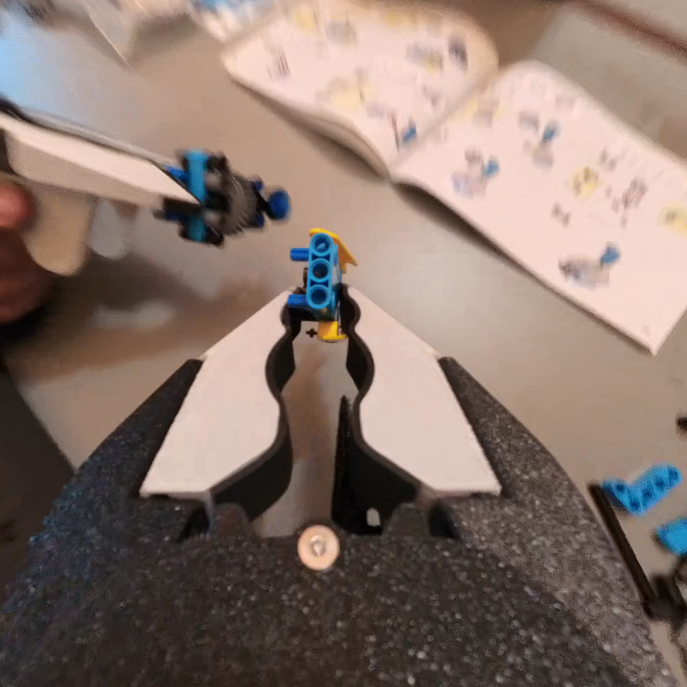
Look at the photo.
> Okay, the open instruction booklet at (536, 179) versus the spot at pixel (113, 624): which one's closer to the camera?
spot at pixel (113, 624)
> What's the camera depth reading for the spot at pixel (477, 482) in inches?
2.7
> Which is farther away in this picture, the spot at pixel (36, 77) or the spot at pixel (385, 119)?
spot at pixel (36, 77)
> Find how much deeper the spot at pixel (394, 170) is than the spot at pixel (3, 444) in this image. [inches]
2.4
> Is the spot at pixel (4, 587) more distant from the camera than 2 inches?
Yes
